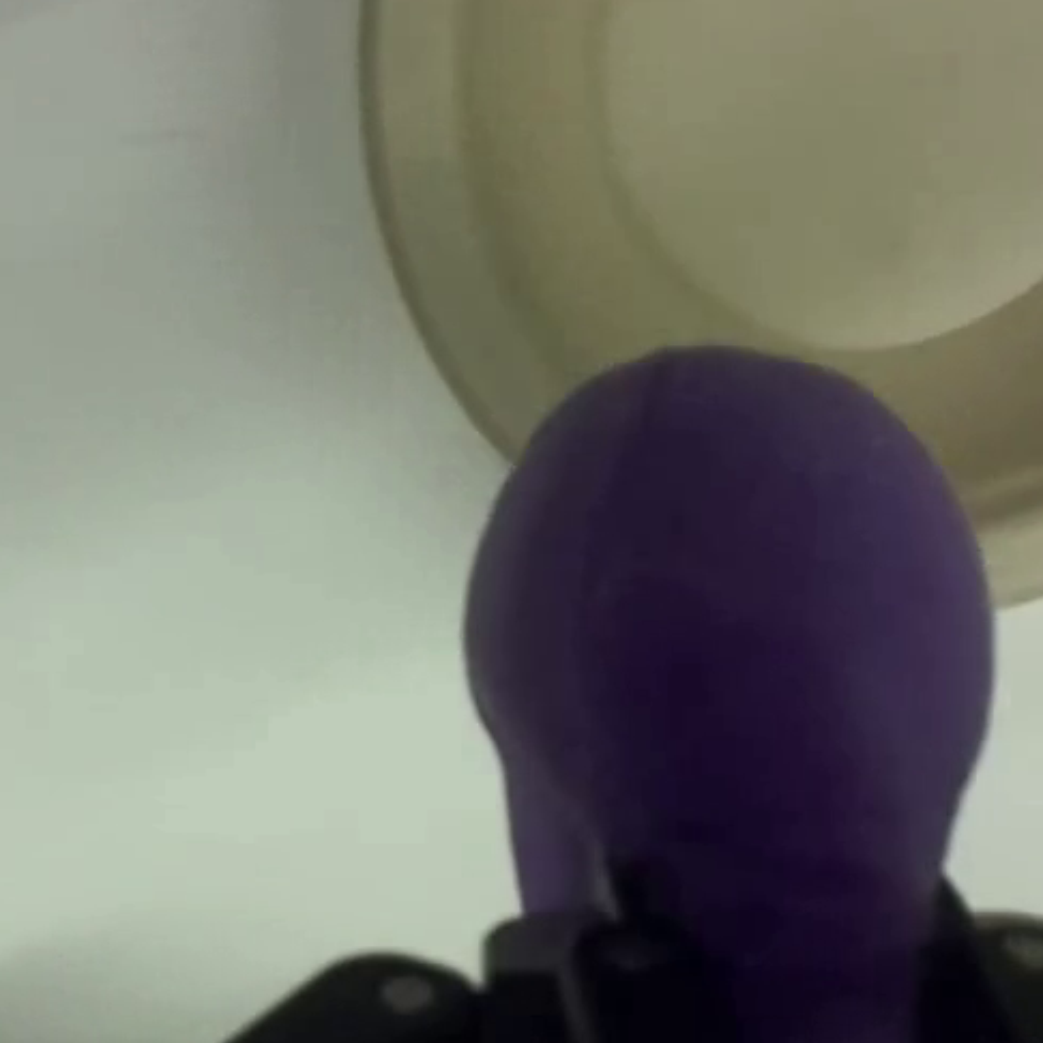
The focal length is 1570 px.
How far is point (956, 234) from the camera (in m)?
0.256
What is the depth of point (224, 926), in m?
0.310
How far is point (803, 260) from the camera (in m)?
0.258
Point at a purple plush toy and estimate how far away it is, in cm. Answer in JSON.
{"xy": [728, 606], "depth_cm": 14.3}
